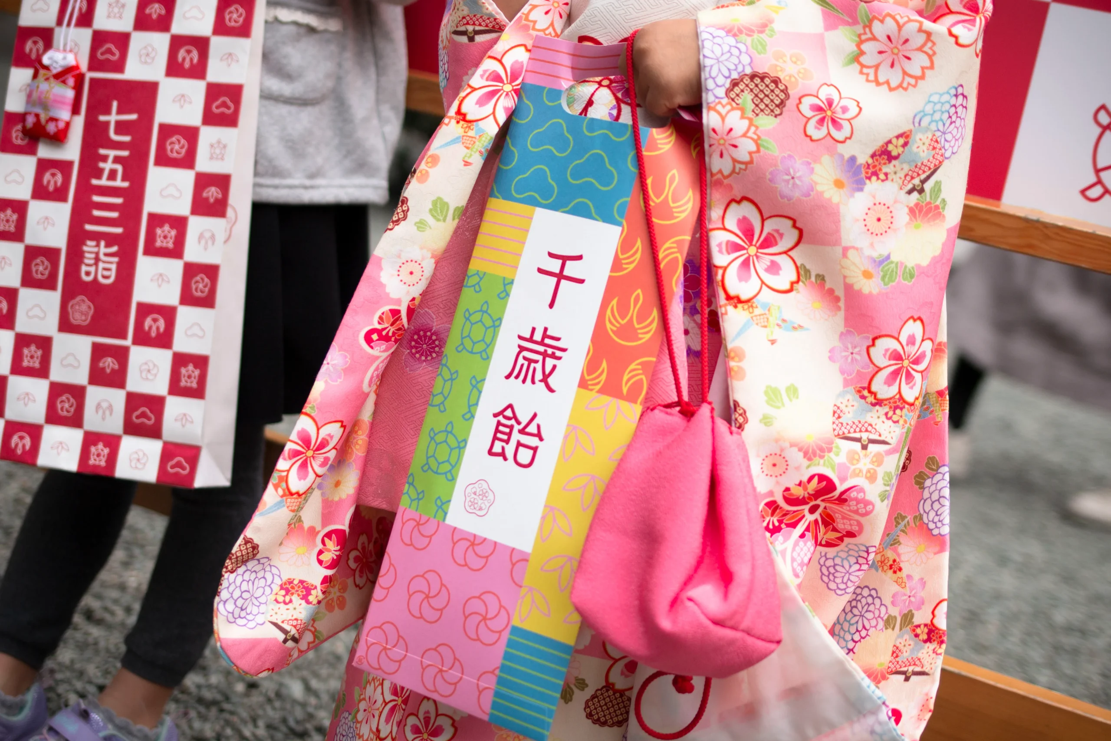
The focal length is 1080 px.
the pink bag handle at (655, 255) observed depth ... 710 millimeters.
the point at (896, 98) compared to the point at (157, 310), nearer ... The point at (896, 98).
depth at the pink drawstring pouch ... 646 millimeters.
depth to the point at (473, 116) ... 748 millimeters.
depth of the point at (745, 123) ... 712 millimeters.
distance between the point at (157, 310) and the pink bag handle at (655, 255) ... 469 millimeters.
